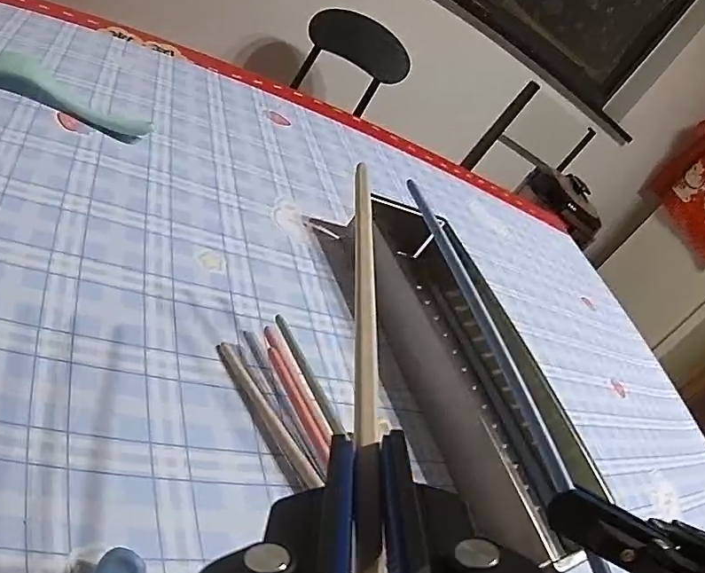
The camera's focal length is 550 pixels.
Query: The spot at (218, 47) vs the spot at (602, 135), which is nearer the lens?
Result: the spot at (218, 47)
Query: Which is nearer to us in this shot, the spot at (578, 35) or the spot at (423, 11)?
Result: The closer one is the spot at (423, 11).
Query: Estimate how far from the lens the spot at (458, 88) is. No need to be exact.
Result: The spot at (458, 88) sits about 1.5 meters away.
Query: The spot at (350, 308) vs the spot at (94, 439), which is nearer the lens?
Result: The spot at (94, 439) is closest.
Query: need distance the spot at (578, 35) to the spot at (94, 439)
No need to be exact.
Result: I get 1.9 meters.
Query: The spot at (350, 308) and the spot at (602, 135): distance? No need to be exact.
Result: About 1.8 meters, straight-line.
